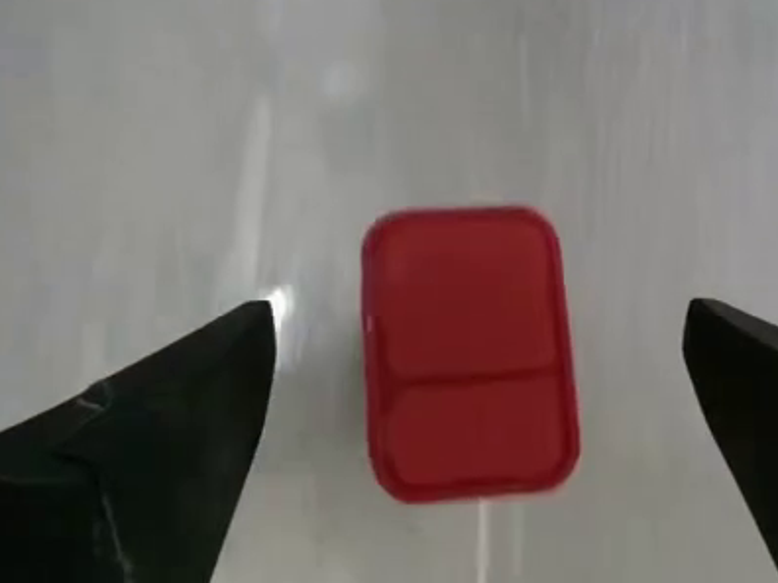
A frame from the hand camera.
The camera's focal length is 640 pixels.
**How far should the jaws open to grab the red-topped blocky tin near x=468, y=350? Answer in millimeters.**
That'd be about 47 mm.

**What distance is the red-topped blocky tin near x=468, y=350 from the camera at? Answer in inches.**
Close to 5.6 in.

